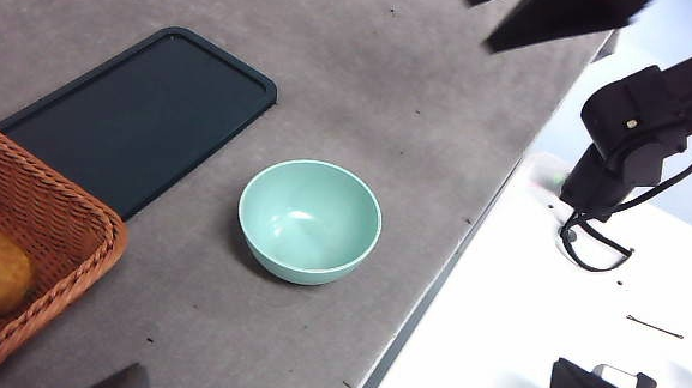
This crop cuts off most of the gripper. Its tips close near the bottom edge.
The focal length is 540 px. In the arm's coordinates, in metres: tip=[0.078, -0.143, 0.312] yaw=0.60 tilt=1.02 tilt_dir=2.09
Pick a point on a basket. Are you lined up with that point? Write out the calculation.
Basket: at (44, 246)
Going straight down, the gripper lands: below the image
Offset right in the image ≈ -0.218 m
Offset up in the image ≈ 0.221 m
Image right, in the arm's axes = (cos(yaw), sin(yaw)) = (cos(0.60), sin(0.60)) = (0.825, 0.565)
Image up, in the arm's axes = (-sin(yaw), cos(yaw)) = (-0.565, 0.825)
Move = offset right × image right + offset up × image up = -0.218 × (0.825, 0.565) + 0.221 × (-0.565, 0.825) = (-0.305, 0.059) m
Target = tip + move = (0.078, -0.143) + (-0.305, 0.059) = (-0.227, -0.084) m
Length of the move = √((-0.305)² + 0.059²) = 0.311 m
Lined up (within 0.02 m)? 0.311 ≥ 0.02, so no
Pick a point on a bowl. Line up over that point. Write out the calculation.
Bowl: at (310, 219)
Going straight down, the gripper lands: below the image
Offset right in the image ≈ -0.005 m
Offset up in the image ≈ 0.281 m
Image right, in the arm's axes = (cos(yaw), sin(yaw)) = (cos(0.60), sin(0.60)) = (0.825, 0.565)
Image up, in the arm's axes = (-sin(yaw), cos(yaw)) = (-0.565, 0.825)
Move = offset right × image right + offset up × image up = -0.005 × (0.825, 0.565) + 0.281 × (-0.565, 0.825) = (-0.163, 0.229) m
Target = tip + move = (0.078, -0.143) + (-0.163, 0.229) = (-0.085, 0.086) m
Length of the move = √((-0.163)² + 0.229²) = 0.281 m
Lined up already (within 0.02 m)? 0.281 ≥ 0.02, so no
